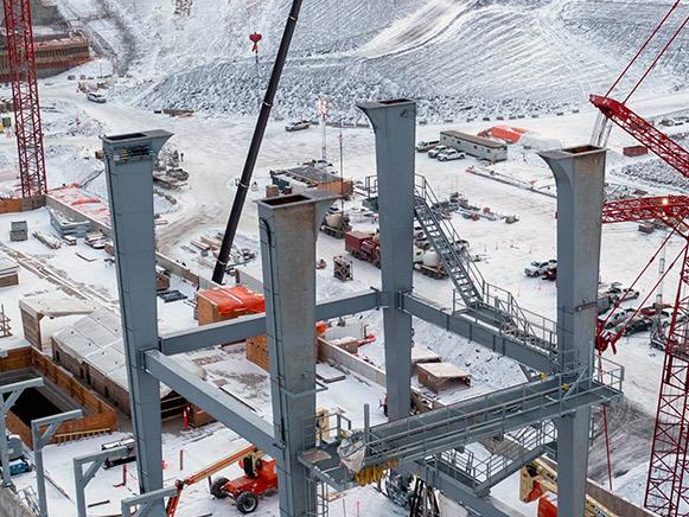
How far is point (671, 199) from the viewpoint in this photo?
52446mm

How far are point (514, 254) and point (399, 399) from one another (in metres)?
45.5

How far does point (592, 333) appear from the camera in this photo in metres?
28.2

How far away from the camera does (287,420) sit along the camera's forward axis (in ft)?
81.8

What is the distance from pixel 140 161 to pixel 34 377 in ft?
51.3

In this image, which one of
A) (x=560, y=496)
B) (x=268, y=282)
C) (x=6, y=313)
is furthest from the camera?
(x=6, y=313)

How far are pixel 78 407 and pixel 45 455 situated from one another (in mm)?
2826

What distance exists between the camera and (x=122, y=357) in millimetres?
40165

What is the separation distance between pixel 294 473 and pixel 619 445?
34.2 metres

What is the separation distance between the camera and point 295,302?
2450 cm

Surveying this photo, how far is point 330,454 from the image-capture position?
2470cm

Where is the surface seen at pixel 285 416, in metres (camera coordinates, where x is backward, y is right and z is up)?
(-24.93, -1.12, -3.03)

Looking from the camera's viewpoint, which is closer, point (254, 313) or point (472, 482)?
point (472, 482)

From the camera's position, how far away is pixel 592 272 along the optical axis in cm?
2796

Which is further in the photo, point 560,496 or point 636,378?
point 636,378

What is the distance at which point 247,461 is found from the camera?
3482 cm

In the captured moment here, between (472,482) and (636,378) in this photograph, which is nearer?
(472,482)

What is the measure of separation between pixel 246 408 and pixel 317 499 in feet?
9.50

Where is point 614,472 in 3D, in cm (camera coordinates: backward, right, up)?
(-5362, 1130, -895)

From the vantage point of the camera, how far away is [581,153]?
27.1 m

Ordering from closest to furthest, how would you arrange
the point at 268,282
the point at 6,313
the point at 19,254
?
the point at 268,282, the point at 6,313, the point at 19,254

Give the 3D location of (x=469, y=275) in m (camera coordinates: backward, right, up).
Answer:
(-31.60, 3.05, -0.42)

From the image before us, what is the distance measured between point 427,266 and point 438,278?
1.01 metres
